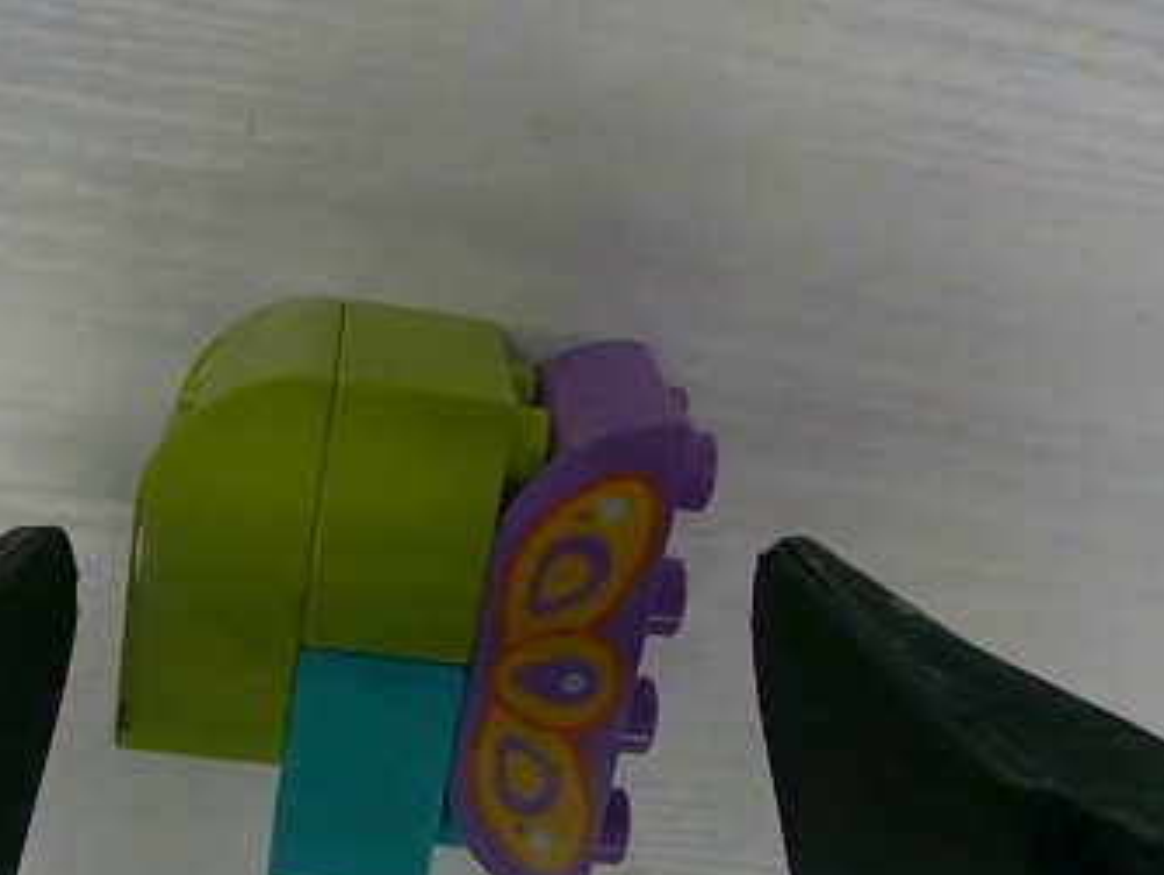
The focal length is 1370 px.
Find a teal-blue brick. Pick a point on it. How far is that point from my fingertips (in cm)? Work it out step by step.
Where the fingertips would meet: pixel (402, 563), depth ≈ 14.9 cm
Teal-blue brick: pixel (371, 716), depth ≈ 15.2 cm
Forward = object depth - fingertip depth = 15.2 - 14.9 = 0.3 cm
Right of the fingertips ≈ -0.4 cm
Down from the fingertips ≈ 1.7 cm
Total distance = sqrt(forward^2 + right^2 + down^2) = sqrt(0.3^2 + (-0.4)^2 + 1.7^2) = 1.8 cm
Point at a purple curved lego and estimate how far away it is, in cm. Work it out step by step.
Pixel: (618, 420)
Opposite edges: (485, 598), (644, 637)
Apparent size = sqrt((644 - 485)^2 + (637 - 598)^2) = 164 px
True size ≈ 1.8 cm
Depth = focal length * true size / apparent size = 1370 * 1.8 / 164 = 15.0 cm
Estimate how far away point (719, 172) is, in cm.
16.6
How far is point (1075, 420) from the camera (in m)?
0.179
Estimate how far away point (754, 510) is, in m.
0.181
